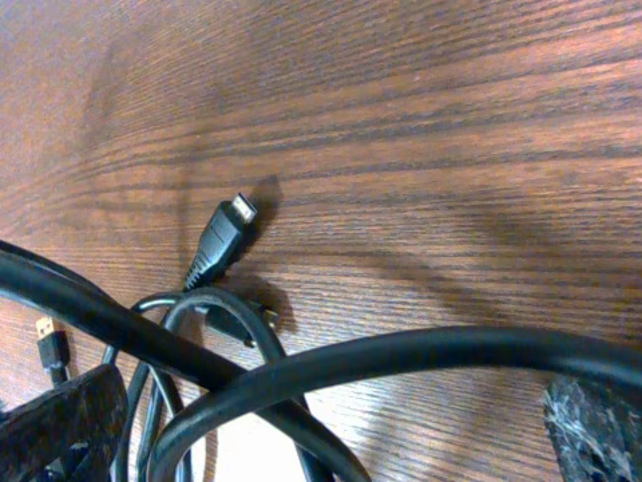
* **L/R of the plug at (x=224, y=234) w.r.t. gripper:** left
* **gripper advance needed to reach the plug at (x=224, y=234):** 3 inches
